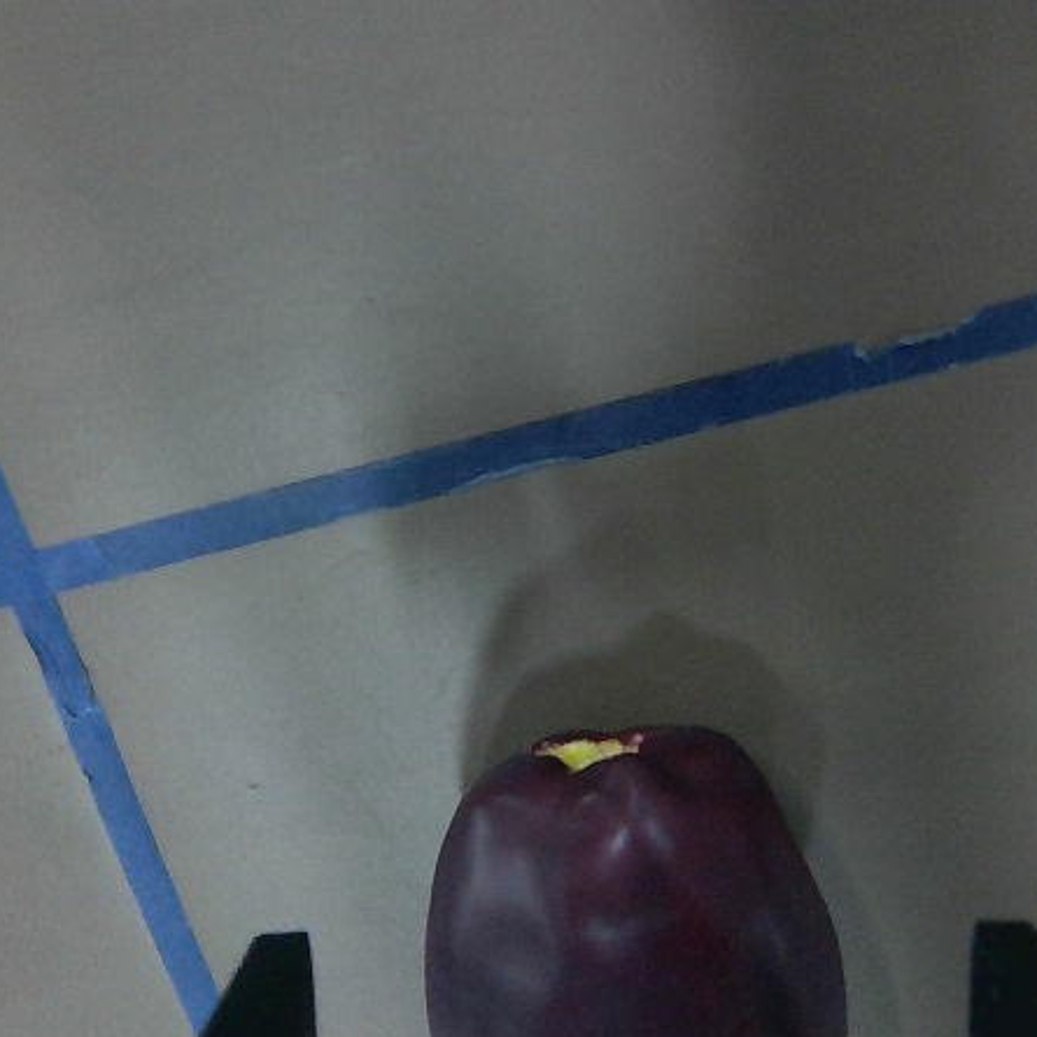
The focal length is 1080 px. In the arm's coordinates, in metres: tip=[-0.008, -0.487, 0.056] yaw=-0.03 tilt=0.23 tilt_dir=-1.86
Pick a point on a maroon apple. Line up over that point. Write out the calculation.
Maroon apple: at (637, 933)
Where the gripper would land: (634, 936)
Gap right in the image ≈ 0.001 m
Gap up in the image ≈ 0.001 m
Image right, in the arm's axes = (cos(yaw), sin(yaw)) = (cos(-0.03), sin(-0.03)) = (1.000, -0.030)
Image up, in the arm's axes = (-sin(yaw), cos(yaw)) = (0.030, 1.000)
Move = gap right × image right + gap up × image up = 0.001 × (1.000, -0.030) + 0.001 × (0.030, 1.000) = (0.001, 0.001) m
Target = tip + move = (-0.008, -0.487) + (0.001, 0.001) = (-0.007, -0.486) m
Length of the move = √(0.001² + 0.001²) = 0.001 m
Lined up before moving (within 0.02 m)? 0.001 < 0.02, so yes
